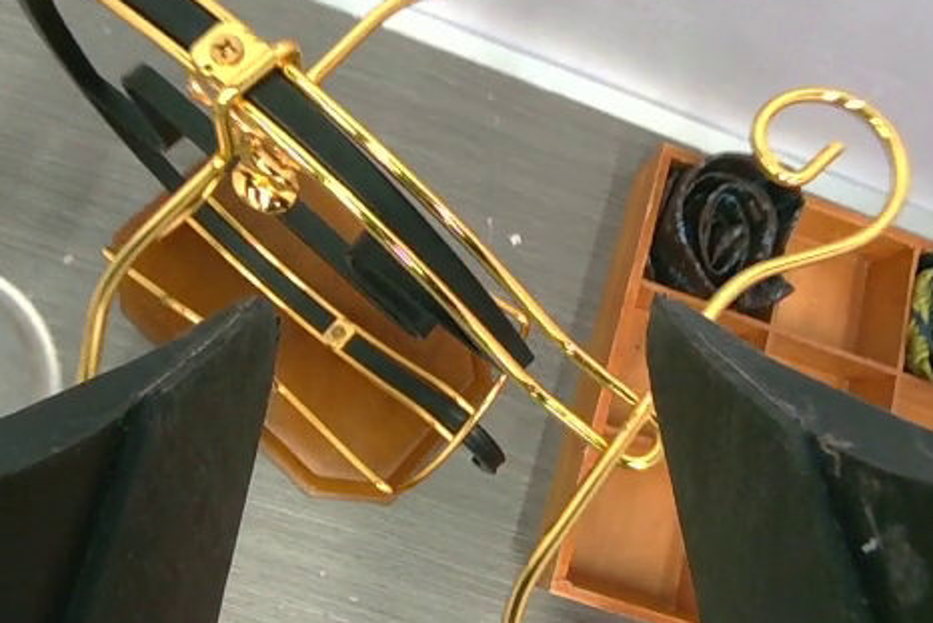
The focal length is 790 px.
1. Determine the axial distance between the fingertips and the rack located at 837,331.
19.0 centimetres
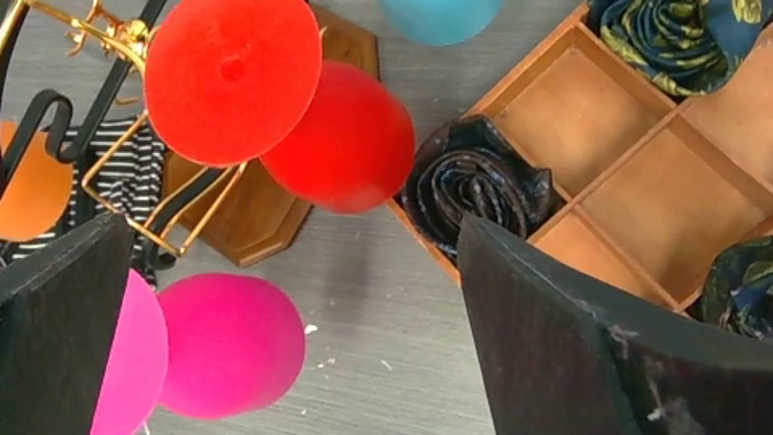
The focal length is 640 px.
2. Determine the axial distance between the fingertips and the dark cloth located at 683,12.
24.3 centimetres
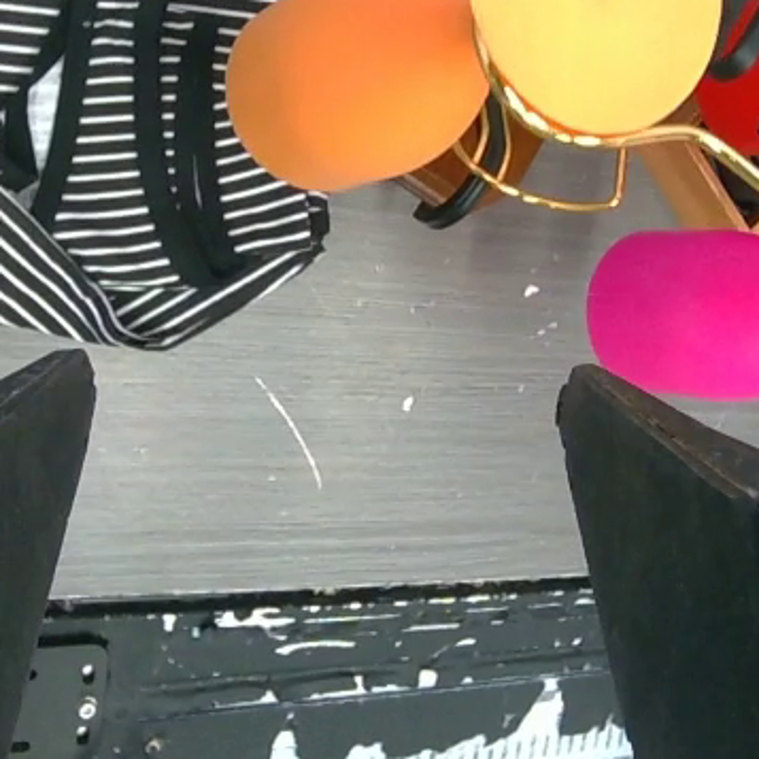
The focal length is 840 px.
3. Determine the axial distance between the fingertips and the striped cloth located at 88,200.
20.7 centimetres
